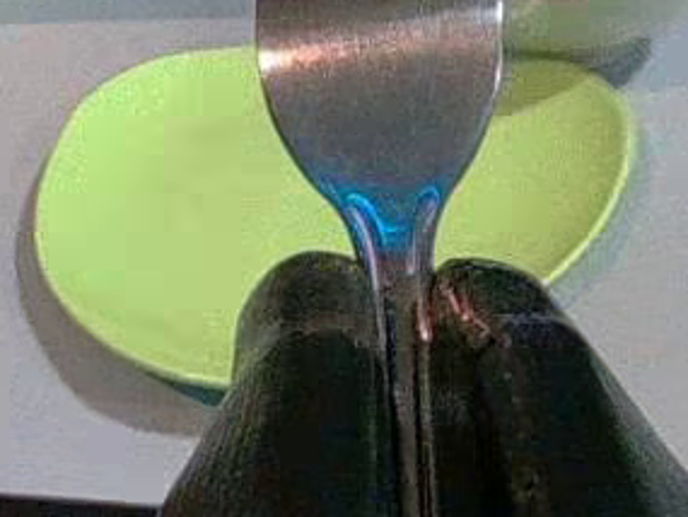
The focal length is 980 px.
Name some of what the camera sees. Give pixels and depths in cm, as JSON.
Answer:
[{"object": "metal fork", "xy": [380, 51], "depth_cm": 11.2}]

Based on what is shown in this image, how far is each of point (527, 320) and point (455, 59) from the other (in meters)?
0.042

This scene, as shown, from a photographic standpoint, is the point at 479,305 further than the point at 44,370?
No

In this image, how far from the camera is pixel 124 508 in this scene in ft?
0.881

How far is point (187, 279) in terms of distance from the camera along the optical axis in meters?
0.336

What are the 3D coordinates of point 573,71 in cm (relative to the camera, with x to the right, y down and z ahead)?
(9.1, -7.4, 38.9)

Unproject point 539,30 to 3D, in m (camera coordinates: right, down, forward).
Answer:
(0.074, -0.087, 0.372)

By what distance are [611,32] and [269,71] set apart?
291mm

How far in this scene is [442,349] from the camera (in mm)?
88

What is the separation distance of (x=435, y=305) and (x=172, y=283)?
247 mm

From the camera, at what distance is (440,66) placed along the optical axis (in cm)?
11.2

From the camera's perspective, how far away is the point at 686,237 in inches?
12.91

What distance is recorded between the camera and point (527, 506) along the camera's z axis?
63mm

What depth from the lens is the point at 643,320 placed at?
0.302 meters

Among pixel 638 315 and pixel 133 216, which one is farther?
pixel 133 216

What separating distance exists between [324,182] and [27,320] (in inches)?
9.80

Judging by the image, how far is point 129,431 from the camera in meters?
0.288

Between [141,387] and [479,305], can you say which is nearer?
[479,305]
